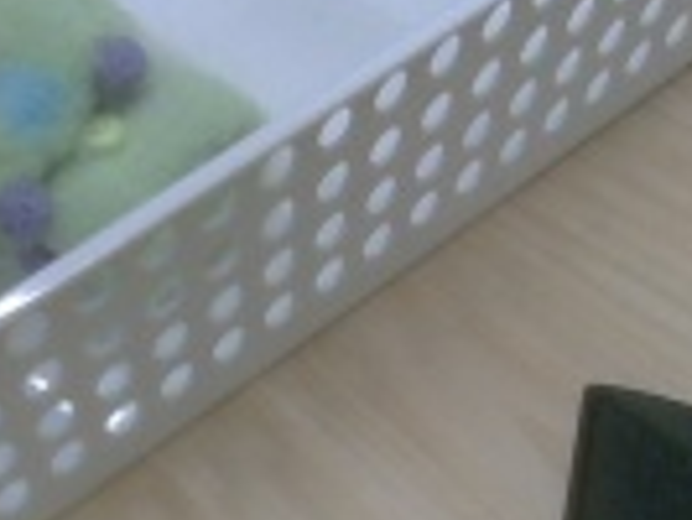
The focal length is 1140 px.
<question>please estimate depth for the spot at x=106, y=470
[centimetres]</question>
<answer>about 24.9 cm</answer>
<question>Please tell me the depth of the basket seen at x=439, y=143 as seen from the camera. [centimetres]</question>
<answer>about 26.4 cm</answer>
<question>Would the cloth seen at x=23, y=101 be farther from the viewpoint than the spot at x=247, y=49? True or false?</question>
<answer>false</answer>
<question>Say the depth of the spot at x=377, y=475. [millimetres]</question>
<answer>about 260 mm</answer>
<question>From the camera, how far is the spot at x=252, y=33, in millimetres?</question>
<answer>about 361 mm</answer>
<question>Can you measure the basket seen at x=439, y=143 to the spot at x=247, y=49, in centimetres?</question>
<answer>about 11.3 cm</answer>
